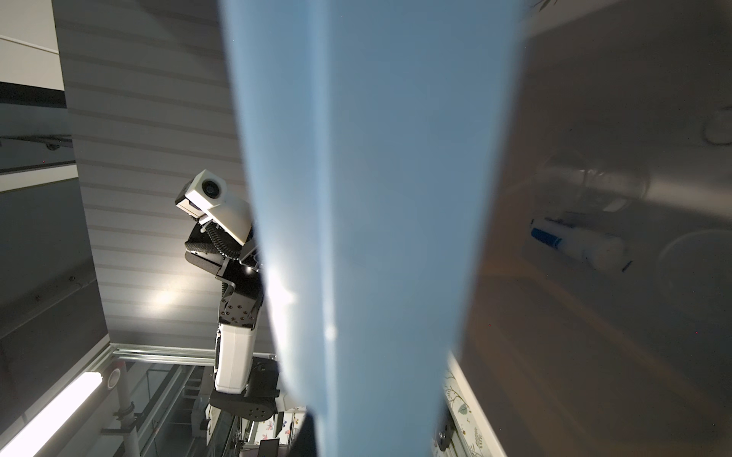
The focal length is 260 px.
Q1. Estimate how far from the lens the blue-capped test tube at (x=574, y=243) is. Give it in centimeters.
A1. Around 25.6 centimeters

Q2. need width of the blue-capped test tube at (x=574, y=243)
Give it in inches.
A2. Around 1.2 inches

